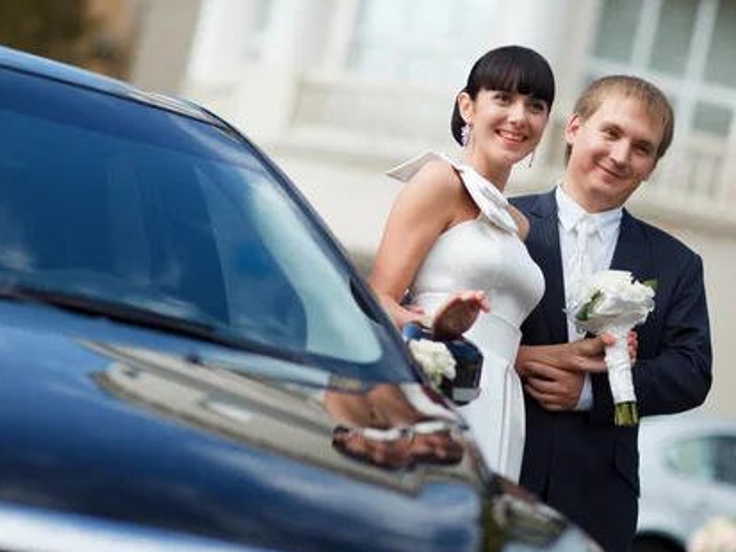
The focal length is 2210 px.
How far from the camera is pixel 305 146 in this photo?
23.7 m

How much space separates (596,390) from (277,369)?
1652mm

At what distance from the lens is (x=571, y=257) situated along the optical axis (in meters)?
5.59

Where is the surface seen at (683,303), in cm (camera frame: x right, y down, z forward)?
(80, 7, 563)

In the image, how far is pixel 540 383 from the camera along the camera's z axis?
5.37 m

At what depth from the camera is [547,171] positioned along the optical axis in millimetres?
23413

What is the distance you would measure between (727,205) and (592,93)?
725 inches

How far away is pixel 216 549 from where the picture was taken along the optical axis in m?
3.00

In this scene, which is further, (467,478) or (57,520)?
(467,478)

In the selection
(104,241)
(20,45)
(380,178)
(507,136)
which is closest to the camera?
(104,241)

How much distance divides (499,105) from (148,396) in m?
2.23

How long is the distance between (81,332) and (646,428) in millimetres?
10152

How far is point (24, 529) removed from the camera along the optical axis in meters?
2.91

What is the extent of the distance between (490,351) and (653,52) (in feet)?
62.4

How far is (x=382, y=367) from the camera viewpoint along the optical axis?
416 cm

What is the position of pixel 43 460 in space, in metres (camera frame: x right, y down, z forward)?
(-0.45, 0.26, 3.07)

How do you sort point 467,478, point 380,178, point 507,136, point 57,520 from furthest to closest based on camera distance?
point 380,178 > point 507,136 > point 467,478 > point 57,520

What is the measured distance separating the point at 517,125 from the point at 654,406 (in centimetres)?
77

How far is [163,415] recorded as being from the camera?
3.34 metres

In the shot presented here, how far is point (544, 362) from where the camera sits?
17.7ft

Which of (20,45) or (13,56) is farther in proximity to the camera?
(20,45)

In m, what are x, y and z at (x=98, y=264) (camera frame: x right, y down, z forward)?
(-0.52, -0.02, 4.23)

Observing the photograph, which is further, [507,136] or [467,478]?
[507,136]
